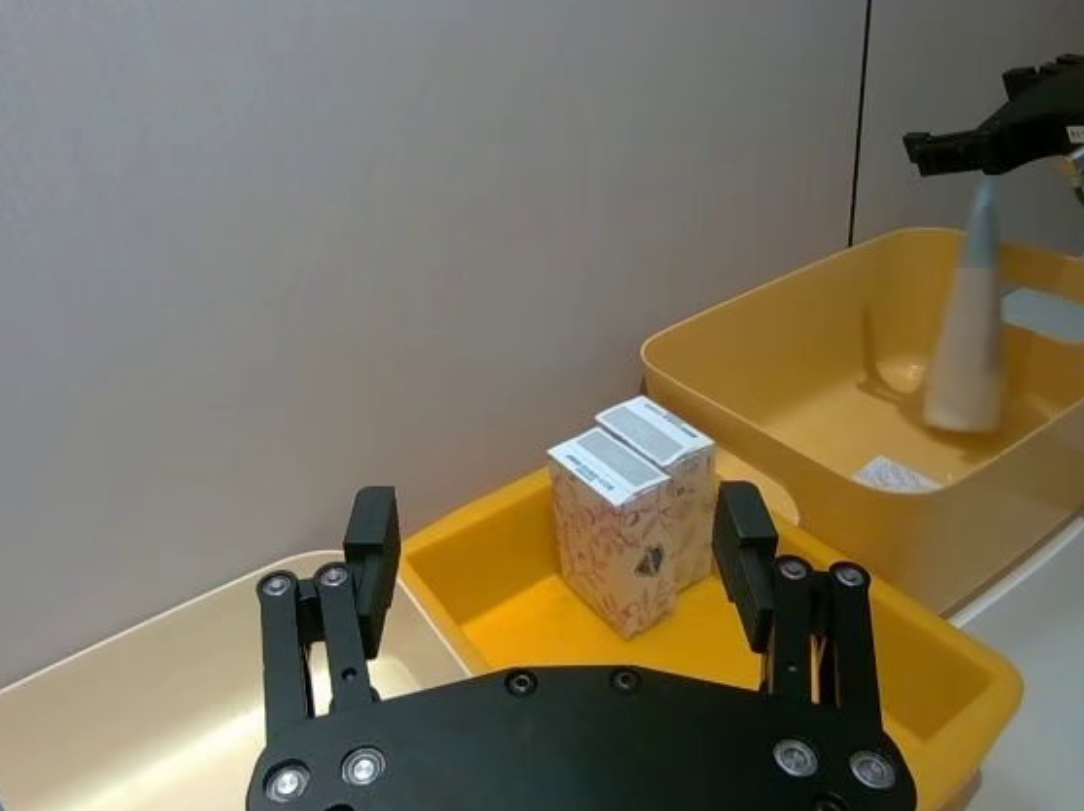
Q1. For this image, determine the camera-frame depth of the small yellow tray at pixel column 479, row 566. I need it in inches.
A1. Approximately 17.1in

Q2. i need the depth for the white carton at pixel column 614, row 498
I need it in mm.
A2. Approximately 375mm

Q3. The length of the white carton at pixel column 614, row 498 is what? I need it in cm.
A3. Approximately 11.1cm

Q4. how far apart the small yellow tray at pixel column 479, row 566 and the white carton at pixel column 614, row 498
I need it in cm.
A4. Approximately 10.4cm

